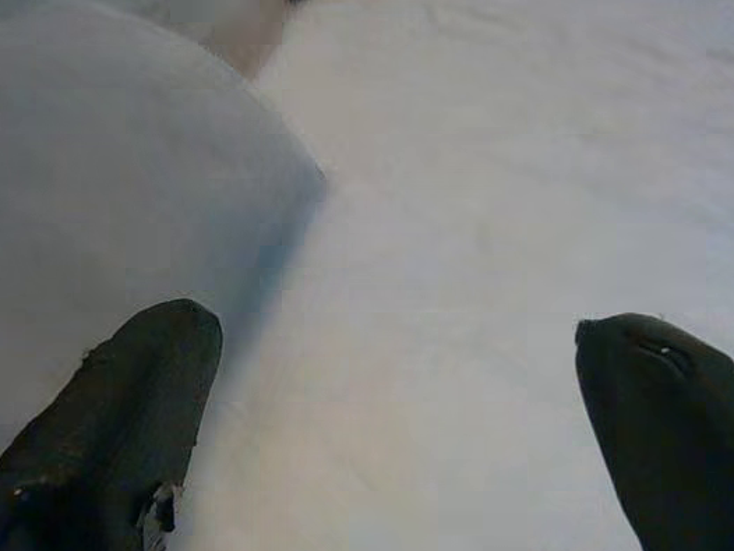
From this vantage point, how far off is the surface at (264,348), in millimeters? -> about 351 millimeters
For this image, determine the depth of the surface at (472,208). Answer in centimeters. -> about 46.0 centimeters
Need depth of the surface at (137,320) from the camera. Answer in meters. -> about 0.089 meters
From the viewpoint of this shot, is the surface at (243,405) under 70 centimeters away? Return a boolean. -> true
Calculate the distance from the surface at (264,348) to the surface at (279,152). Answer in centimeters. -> about 15.5 centimeters
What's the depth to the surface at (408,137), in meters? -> about 0.566 meters
